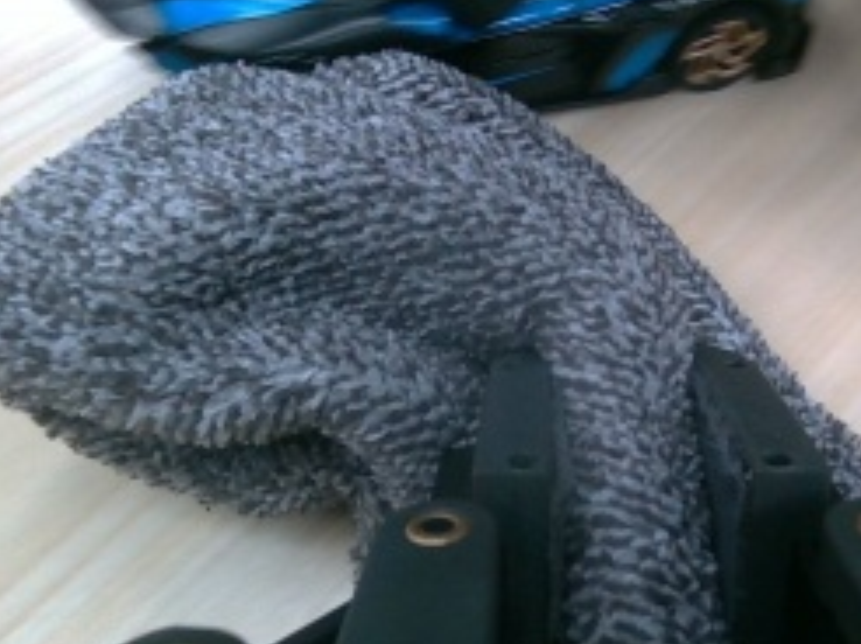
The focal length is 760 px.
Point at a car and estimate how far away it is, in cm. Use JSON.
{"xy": [575, 19], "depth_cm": 14.6}
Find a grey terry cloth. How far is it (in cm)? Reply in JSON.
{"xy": [236, 295], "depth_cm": 8.6}
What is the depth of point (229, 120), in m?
0.093
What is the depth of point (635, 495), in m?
0.082
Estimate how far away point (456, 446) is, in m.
0.087
